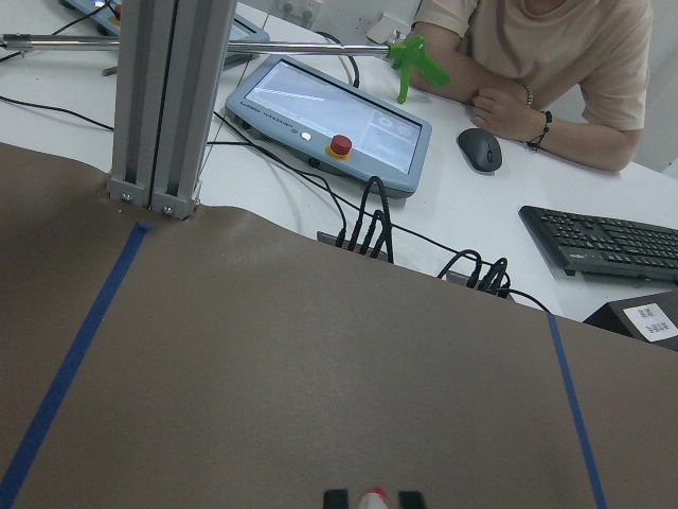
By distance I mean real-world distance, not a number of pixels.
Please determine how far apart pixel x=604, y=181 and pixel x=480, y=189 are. roughly 37.8 centimeters
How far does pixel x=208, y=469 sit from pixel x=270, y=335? roughly 10.7 centimeters
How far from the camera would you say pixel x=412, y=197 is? roughly 75.0 centimeters
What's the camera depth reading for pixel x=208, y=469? roughly 29.7 centimeters
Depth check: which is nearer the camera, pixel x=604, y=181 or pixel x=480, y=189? pixel x=480, y=189
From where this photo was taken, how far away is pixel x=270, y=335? roughly 37.5 centimeters
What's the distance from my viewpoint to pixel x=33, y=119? roughly 58.3 centimeters
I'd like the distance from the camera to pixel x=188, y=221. roughly 41.4 centimeters
